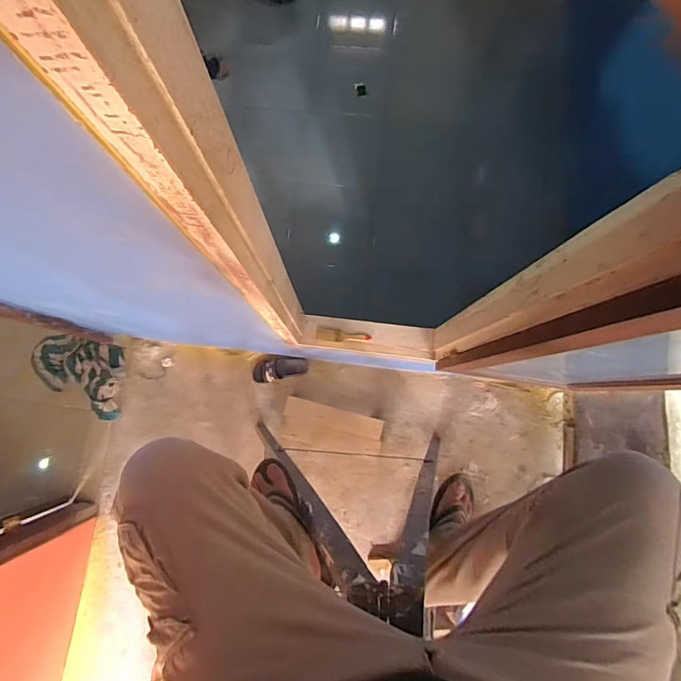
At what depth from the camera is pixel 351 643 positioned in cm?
50.2

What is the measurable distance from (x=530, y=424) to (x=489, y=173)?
1.119 meters

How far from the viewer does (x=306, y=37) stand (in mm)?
2081

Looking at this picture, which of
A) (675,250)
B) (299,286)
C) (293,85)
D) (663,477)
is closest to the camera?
(675,250)

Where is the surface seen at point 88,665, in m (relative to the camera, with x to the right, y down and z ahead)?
(-1.078, 1.367, 1.888)

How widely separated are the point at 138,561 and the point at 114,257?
1045mm

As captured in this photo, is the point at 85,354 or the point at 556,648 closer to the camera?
the point at 556,648

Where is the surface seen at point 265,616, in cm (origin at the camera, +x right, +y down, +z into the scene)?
(-8.8, 30.5, 51.1)

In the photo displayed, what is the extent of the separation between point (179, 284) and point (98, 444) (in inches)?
39.37

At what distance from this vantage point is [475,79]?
6.113ft

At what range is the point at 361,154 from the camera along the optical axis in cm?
223.0

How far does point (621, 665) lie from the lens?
49.4cm

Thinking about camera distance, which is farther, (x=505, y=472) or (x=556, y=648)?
(x=505, y=472)

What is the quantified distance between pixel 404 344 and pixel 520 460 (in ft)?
3.059

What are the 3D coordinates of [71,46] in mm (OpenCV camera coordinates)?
(-142, -155, 205)

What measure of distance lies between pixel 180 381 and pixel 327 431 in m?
0.724

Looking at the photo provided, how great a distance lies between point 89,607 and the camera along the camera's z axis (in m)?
1.911

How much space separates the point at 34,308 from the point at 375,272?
67.87 inches

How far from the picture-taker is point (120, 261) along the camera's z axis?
1289 millimetres

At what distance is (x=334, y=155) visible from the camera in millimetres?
2278

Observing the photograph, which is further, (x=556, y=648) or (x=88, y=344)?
(x=88, y=344)

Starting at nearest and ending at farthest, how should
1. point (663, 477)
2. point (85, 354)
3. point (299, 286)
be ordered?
point (663, 477)
point (85, 354)
point (299, 286)

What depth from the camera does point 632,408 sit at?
162.8 cm
